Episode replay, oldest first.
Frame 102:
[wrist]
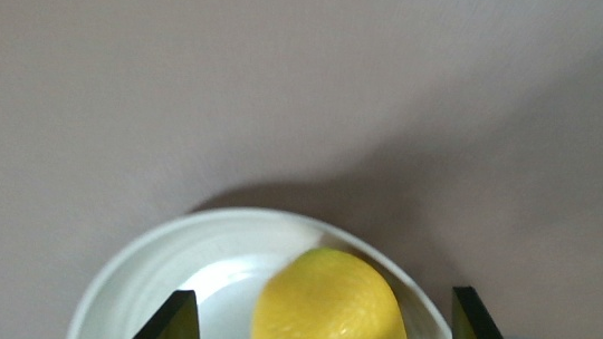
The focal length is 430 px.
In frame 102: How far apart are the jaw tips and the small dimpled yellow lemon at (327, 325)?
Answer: 2.0 cm
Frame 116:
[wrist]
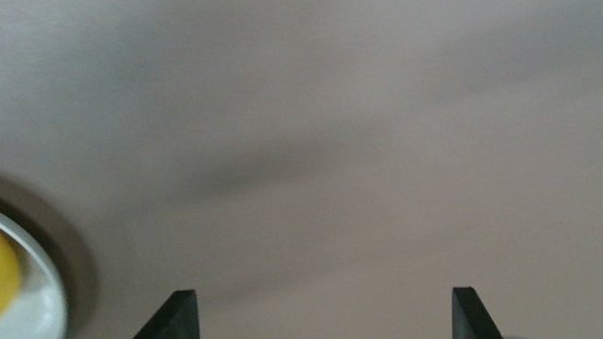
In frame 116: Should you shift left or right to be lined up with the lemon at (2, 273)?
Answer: left
